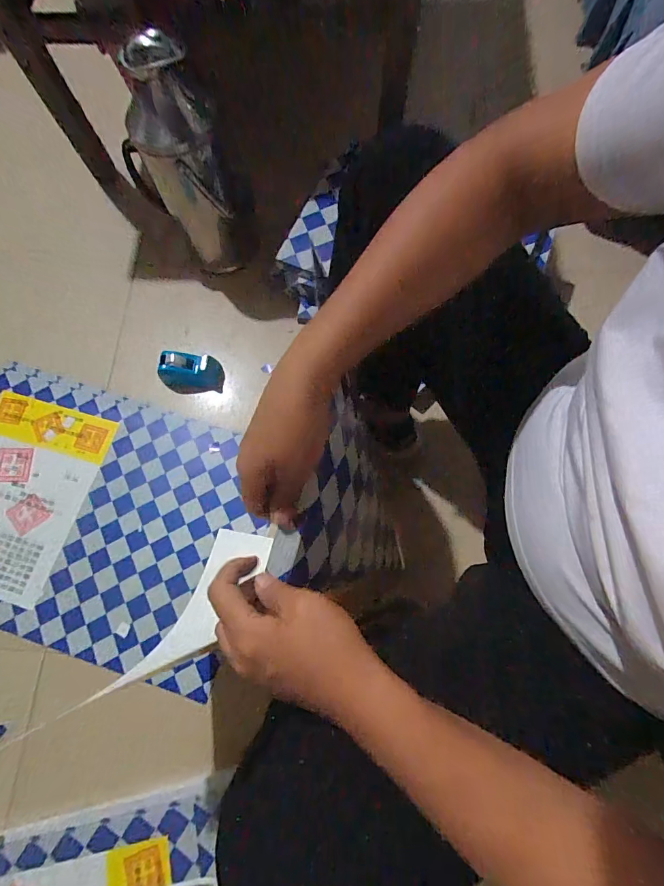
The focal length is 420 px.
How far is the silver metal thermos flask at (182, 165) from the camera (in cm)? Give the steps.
Edge pixels: (130, 35), (229, 273)
Actual size ≈ 47.0 cm
Apparent size = √((229 - 130)² + (273 - 35)²) = 258 px
Depth = focal length · actual size / apparent size = 420 · 47.0 / 258 = 76.5 cm
